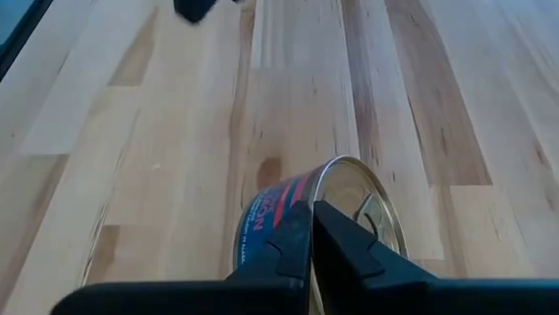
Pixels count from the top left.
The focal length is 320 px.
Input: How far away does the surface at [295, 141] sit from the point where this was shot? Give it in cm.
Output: About 24.2 cm.
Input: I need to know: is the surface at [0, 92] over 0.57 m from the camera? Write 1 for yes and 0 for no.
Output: 0
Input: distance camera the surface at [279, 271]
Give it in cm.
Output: About 6.2 cm.
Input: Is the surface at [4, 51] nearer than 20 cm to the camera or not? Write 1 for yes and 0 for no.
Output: 0
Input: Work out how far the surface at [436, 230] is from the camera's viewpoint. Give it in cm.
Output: About 20.0 cm.
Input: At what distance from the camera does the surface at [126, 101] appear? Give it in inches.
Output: About 10.7 in.
